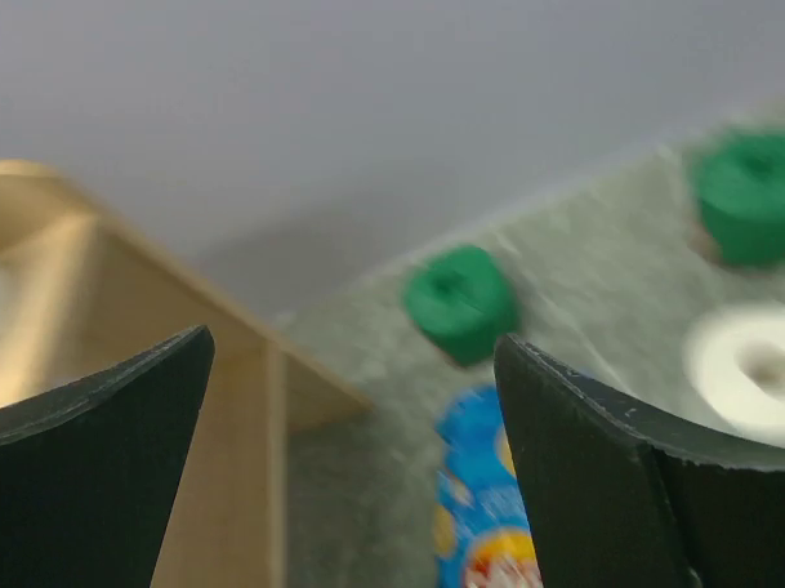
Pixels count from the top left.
1. If I stand where the camera is, which way do I move my hand to go from the green roll at column 459, row 298 to the white paper towel roll at column 735, row 348, left or right?
right
2. Would a robot be mistaken if it reported that the green roll at column 459, row 298 appears left of the white paper towel roll at column 735, row 348 in the camera image?
no
